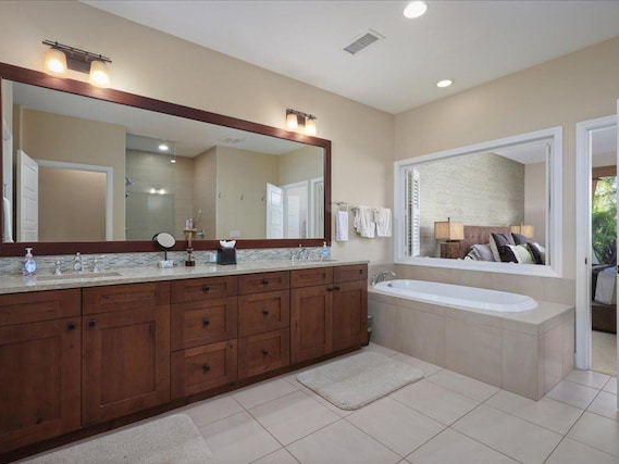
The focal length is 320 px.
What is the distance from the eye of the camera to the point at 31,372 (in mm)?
1580

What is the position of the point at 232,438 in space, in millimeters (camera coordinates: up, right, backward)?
(-1186, -445, -1840)

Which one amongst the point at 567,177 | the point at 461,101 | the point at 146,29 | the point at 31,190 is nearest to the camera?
the point at 31,190

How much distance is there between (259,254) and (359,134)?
2.01 m

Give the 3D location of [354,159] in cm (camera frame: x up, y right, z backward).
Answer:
(88, 54, -394)

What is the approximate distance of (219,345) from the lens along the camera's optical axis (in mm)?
2238

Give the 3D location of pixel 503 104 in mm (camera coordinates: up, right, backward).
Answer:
(1304, 1978, -3385)

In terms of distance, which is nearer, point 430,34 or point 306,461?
point 306,461

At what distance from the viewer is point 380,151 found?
14.0 ft

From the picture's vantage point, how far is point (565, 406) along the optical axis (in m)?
2.25

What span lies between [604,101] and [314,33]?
97.0 inches

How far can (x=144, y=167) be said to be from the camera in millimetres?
2451

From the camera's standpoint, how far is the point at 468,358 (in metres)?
2.72

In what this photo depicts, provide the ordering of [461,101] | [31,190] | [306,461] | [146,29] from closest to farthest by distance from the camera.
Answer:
[306,461] → [31,190] → [146,29] → [461,101]

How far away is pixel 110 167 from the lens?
7.55 feet

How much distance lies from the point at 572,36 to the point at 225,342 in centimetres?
364

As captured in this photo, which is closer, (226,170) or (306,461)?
(306,461)

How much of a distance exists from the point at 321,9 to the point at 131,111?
160 cm

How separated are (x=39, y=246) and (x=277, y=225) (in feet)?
6.15

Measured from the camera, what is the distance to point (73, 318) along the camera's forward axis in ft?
5.54

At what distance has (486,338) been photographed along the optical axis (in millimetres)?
2611

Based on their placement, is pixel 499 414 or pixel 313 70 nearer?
pixel 499 414

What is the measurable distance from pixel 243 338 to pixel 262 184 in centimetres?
147
